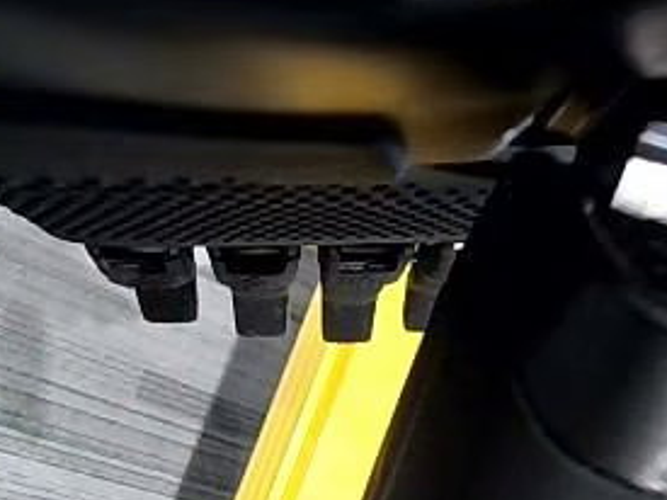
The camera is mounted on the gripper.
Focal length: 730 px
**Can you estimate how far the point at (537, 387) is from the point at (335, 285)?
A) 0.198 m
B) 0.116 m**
B)

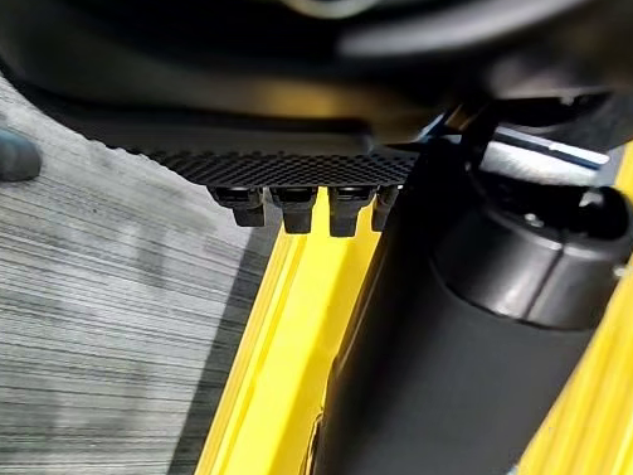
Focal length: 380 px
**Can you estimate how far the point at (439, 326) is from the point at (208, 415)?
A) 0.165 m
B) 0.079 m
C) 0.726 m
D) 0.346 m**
C)

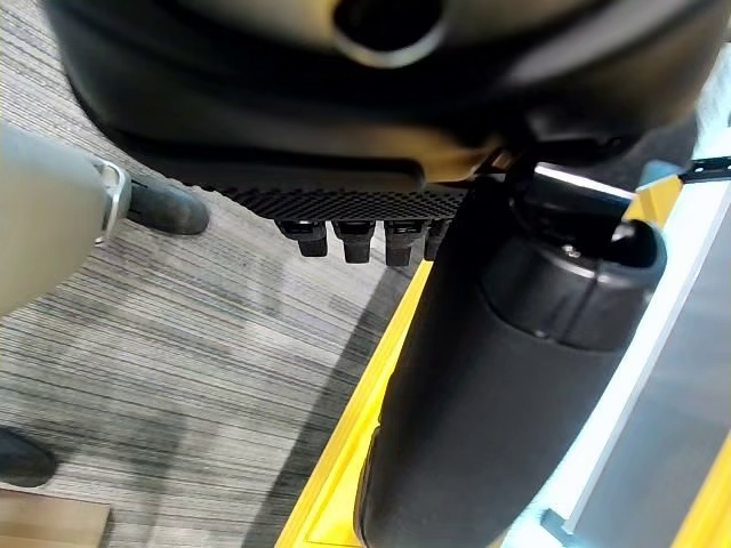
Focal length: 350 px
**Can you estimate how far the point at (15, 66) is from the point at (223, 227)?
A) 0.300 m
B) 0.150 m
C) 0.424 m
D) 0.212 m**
A)

